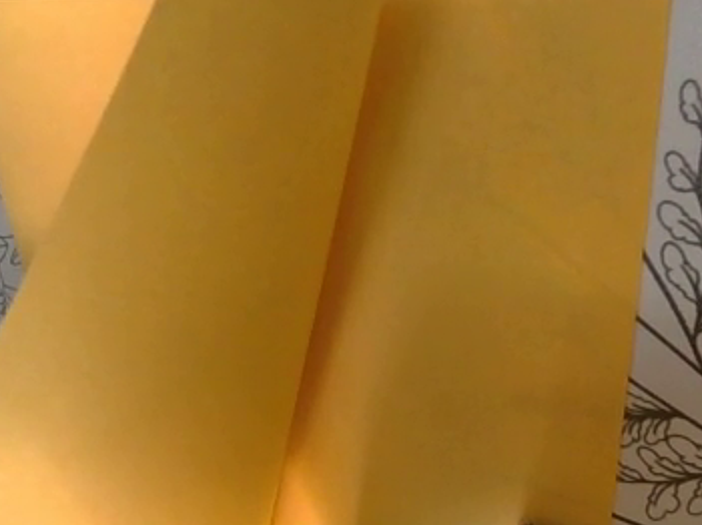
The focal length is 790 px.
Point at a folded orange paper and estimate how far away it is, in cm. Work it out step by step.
Pixel: (444, 245)
Edge pixels: (22, 288), (623, 403)
Apparent span = √((623 - 22)² + (403 - 288)²) = 612 px
True span ≈ 6.0 cm
Depth = focal length · true span / apparent span = 790 · 6.0 / 612 = 7.7 cm
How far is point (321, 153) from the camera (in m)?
0.08
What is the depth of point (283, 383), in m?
0.09
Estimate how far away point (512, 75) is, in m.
0.07
